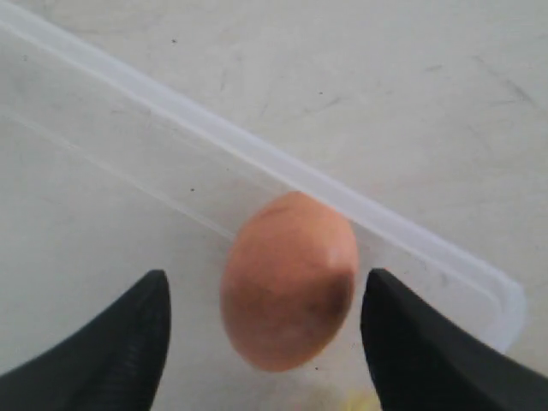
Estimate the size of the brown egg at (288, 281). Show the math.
Actual size ~ 5.2 cm
Edge pixels: (254, 365), (321, 204)
Apparent size = sqrt((321 - 254)**2 + (365 - 204)**2) = 174 px
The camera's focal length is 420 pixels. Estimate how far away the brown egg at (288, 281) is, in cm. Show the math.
Distance from the camera = focal length * actual size / apparent size = 420 * 5.2 / 174 = 12.6 cm
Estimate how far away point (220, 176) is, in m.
0.157
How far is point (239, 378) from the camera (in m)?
0.165
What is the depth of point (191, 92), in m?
0.155
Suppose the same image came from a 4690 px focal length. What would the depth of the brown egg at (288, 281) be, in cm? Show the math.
Distance from the camera = focal length * actual size / apparent size = 4690 * 5.2 / 174 = 140.2 cm
